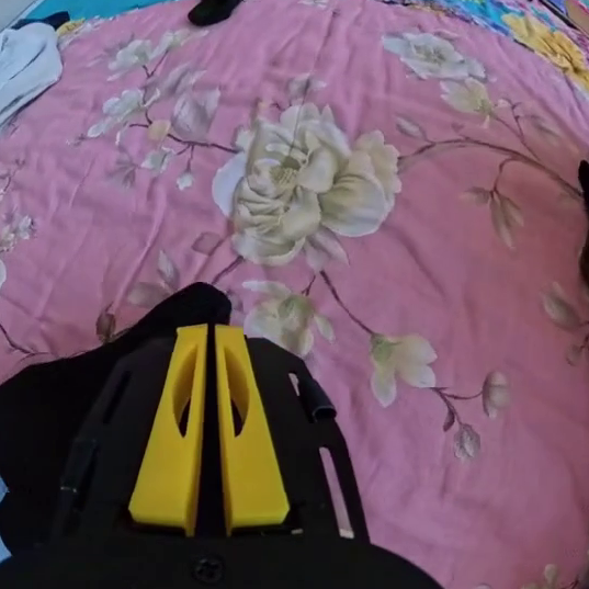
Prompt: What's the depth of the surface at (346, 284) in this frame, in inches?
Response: 8.3 inches

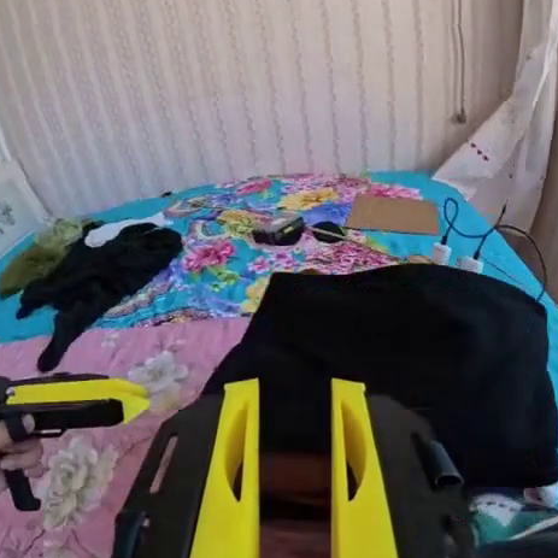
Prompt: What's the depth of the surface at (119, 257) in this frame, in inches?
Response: 32.1 inches

